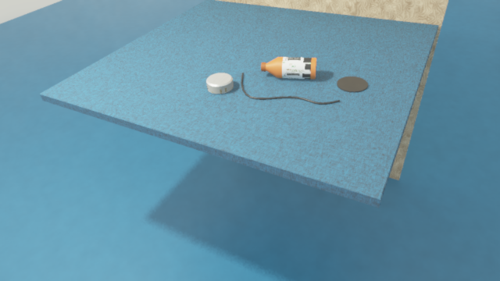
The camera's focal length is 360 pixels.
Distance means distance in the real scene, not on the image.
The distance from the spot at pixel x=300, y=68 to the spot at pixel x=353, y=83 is 0.173 m.
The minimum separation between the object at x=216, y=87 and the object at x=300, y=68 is 0.101 m.
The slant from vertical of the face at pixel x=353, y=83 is 90 deg.
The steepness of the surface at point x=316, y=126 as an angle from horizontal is 0 deg.
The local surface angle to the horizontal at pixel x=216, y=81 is 2 deg.
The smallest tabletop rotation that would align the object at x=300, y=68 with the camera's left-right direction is 11 deg.
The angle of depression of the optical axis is 39 deg.
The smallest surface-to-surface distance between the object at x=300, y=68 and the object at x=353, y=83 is 0.070 m.
